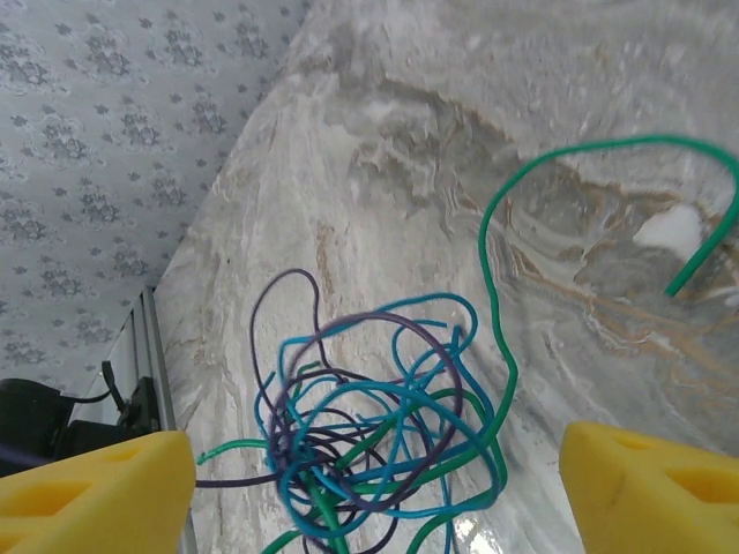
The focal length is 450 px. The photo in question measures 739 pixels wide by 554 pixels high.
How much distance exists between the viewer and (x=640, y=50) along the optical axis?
181mm

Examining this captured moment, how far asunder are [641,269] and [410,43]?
0.827 feet

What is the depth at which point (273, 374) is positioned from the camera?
0.30 m

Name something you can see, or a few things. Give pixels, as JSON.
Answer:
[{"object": "wad", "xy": [370, 421]}, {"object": "green cable", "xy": [494, 290]}]

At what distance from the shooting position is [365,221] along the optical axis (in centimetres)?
28.5

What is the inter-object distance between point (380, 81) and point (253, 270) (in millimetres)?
184

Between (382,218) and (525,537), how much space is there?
0.589 ft

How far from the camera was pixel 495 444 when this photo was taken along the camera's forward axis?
0.16 meters

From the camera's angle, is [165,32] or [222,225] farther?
[165,32]

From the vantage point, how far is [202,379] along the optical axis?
38.1 centimetres

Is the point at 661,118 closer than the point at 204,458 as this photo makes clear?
Yes

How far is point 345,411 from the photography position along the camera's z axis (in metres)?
0.23

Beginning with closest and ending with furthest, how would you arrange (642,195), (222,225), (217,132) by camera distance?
(642,195) < (222,225) < (217,132)

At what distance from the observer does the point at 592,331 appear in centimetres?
15.5

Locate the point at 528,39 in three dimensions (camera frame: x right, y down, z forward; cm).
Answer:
(8.2, -12.4, 23.4)

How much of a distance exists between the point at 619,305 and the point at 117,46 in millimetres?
610

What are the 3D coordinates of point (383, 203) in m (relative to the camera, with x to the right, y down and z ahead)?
(0.008, -0.045, 0.277)

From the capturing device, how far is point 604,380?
0.479 feet
